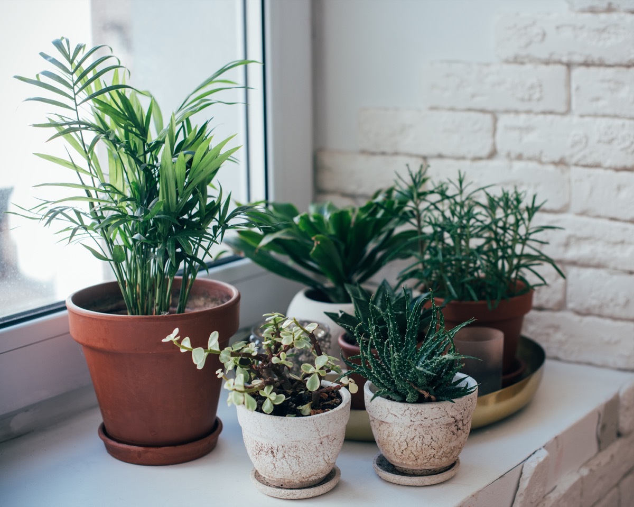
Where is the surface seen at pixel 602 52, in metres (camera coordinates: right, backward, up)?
(0.45, -1.06, 0.32)

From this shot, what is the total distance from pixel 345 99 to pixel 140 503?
86 centimetres

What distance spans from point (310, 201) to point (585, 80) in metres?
0.57

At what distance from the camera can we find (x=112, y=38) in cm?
102

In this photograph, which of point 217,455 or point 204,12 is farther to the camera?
point 204,12

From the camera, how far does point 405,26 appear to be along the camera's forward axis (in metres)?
1.24

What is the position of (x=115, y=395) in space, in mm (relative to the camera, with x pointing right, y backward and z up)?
(-250, -830, -175)

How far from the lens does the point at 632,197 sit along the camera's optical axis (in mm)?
1092

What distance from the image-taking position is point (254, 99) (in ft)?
4.15

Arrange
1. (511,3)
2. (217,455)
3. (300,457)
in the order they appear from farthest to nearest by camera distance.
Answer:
(511,3)
(217,455)
(300,457)

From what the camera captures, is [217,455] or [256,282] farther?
[256,282]

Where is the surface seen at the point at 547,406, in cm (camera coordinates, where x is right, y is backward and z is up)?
(35, -103, -24)

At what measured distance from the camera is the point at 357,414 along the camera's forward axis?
2.94 feet

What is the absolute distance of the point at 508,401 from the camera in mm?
953

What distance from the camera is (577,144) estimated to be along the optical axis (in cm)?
112

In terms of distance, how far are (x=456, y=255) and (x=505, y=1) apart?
17.8 inches

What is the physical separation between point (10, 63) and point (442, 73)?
71 centimetres

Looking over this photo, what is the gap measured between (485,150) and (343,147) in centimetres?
30

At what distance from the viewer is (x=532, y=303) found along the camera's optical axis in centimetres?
117

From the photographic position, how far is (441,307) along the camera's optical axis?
83 centimetres

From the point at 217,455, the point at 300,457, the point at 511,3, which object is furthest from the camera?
the point at 511,3

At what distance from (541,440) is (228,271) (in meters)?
0.59
